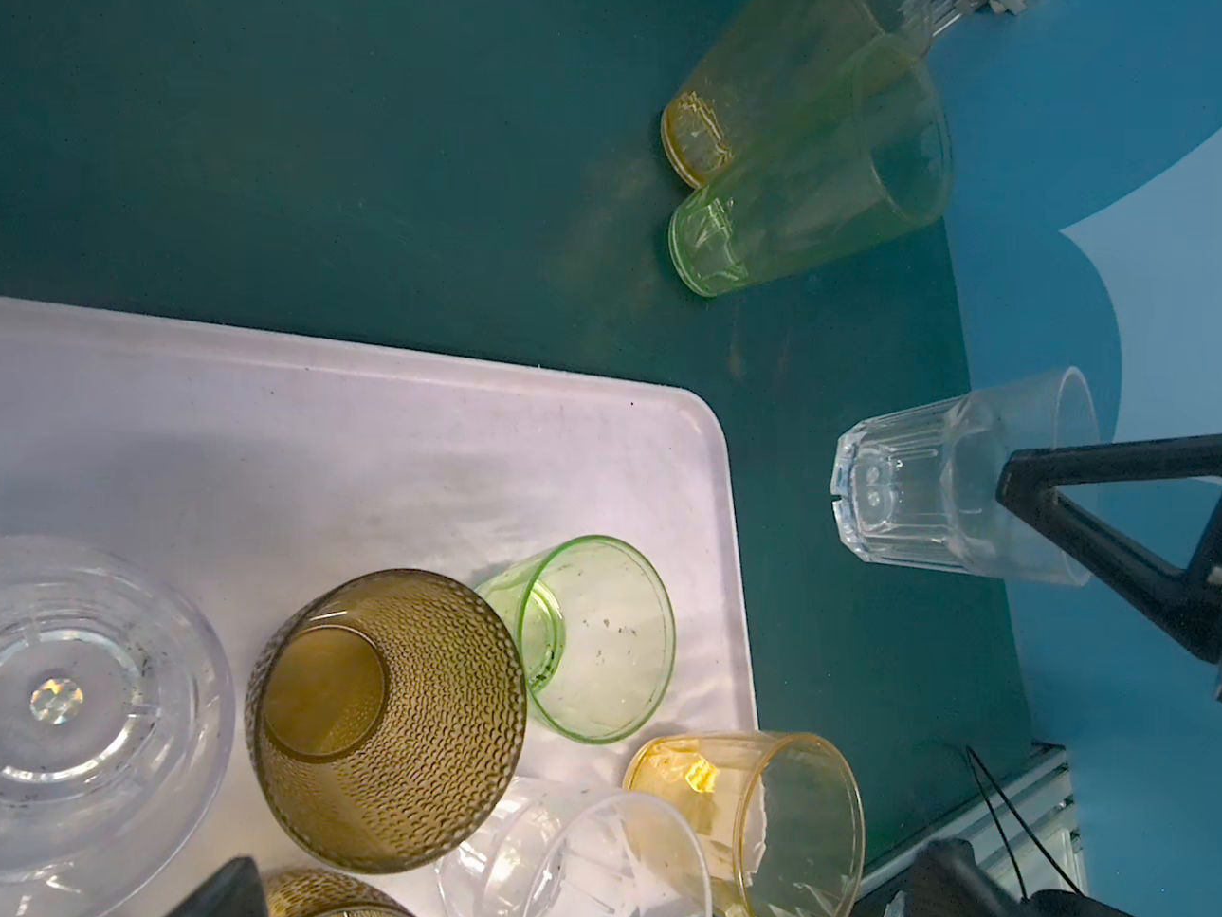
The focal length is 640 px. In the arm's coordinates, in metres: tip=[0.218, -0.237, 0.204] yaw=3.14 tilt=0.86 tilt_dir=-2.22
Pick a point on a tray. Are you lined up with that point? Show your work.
Tray: at (269, 465)
Going straight down, the gripper lands at: (297, 738)
Error right in the image: about -0.017 m
Error up in the image: about 0.097 m
Image right, in the arm's axes = (cos(yaw), sin(yaw)) = (cos(3.14), sin(3.14)) = (-1.000, 0.002)
Image up, in the arm's axes = (-sin(yaw), cos(yaw)) = (-0.002, -1.000)
Move = error right * image right + error up * image up = -0.017 * (-1.000, 0.002) + 0.097 * (-0.002, -1.000) = (0.017, -0.097) m
Target = tip + move = (0.218, -0.237) + (0.017, -0.097) = (0.235, -0.334) m
Distance to move = sqrt(0.017^2 + (-0.097)^2) = 0.098 m
Lined up (within 0.02 m)? 0.098 >= 0.02, so no
